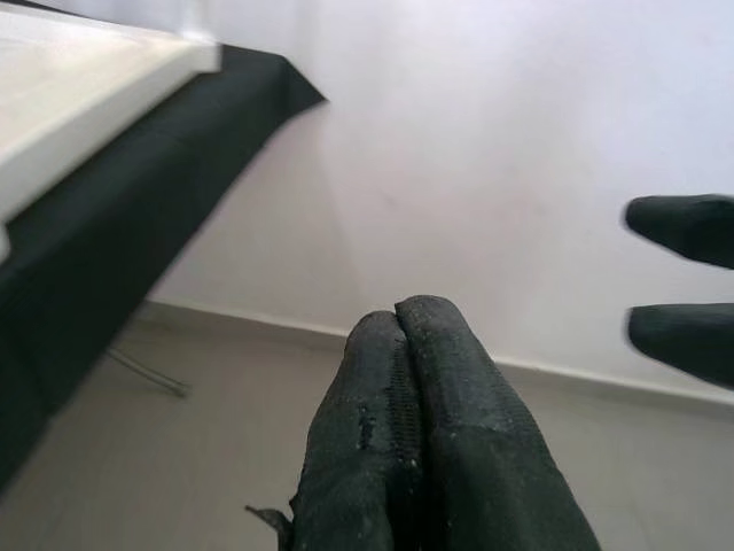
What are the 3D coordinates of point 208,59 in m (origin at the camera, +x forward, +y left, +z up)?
(0.577, 0.202, 0.267)

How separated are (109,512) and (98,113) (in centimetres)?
72.5

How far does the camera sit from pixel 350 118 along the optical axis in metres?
0.79

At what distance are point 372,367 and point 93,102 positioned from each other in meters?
0.41

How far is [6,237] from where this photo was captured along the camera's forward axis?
0.27 meters

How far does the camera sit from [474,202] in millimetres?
854

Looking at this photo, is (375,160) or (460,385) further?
(375,160)

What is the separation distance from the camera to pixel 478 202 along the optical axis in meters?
0.85

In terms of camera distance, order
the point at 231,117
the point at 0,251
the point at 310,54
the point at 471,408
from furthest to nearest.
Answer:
the point at 310,54, the point at 231,117, the point at 0,251, the point at 471,408

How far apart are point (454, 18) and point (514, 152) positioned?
23.2 cm

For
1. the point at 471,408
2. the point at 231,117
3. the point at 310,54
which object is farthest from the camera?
the point at 310,54

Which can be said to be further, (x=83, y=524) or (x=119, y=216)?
(x=83, y=524)

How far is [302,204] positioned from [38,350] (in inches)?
26.02

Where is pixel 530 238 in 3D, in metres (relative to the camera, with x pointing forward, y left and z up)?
(0.879, -0.300, 0.068)

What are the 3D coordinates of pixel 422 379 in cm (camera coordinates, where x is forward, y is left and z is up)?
(6.8, -0.8, -1.5)

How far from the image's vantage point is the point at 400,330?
0.08 meters

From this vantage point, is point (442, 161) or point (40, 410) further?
point (442, 161)

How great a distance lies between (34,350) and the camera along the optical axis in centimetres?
26.8

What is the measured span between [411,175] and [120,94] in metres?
0.52

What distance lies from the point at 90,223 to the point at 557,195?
0.73 metres

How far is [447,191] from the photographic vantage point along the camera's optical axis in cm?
84.7

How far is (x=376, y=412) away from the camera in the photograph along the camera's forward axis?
0.210 ft

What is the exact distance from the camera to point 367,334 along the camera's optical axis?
82mm
